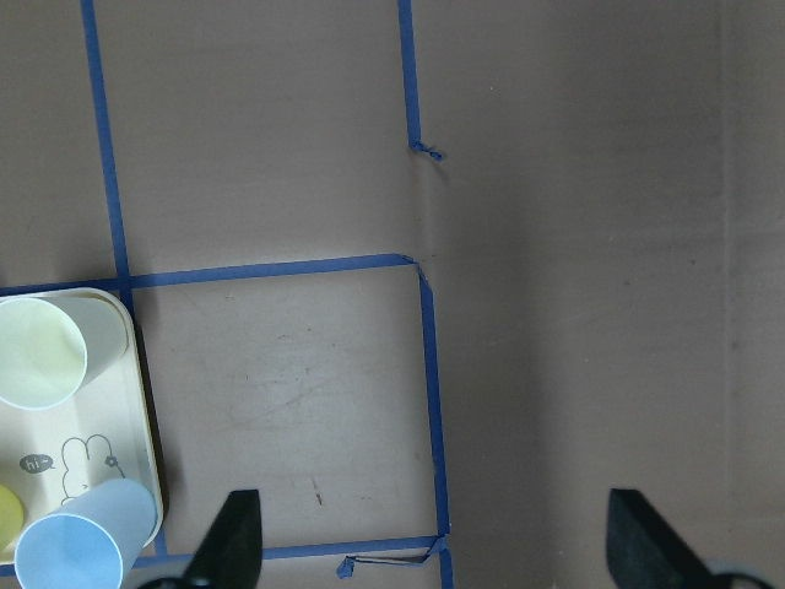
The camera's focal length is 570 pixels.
Which way should the end effector shift to line up with the tray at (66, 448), left or right?
=> Left, no doubt.
Which ways, and how much each, should the gripper shift so its fingertips land on the light-blue cup (cm)?
=> It's 26.2 centimetres to the left, 17.4 centimetres down and 27.4 centimetres forward.
